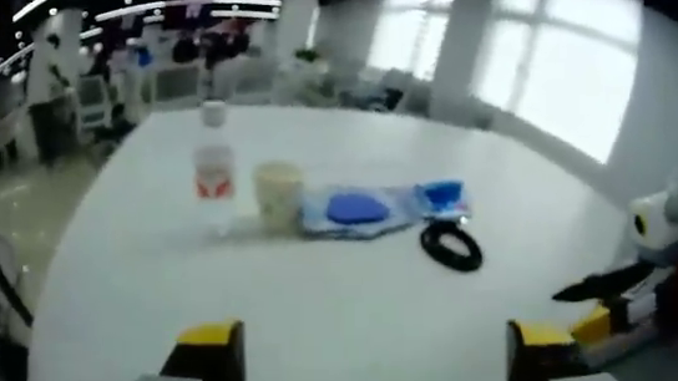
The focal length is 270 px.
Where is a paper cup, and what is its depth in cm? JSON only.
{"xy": [277, 178], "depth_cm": 31.7}
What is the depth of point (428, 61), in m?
3.07
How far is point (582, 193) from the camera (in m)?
1.09
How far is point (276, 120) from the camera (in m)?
0.80
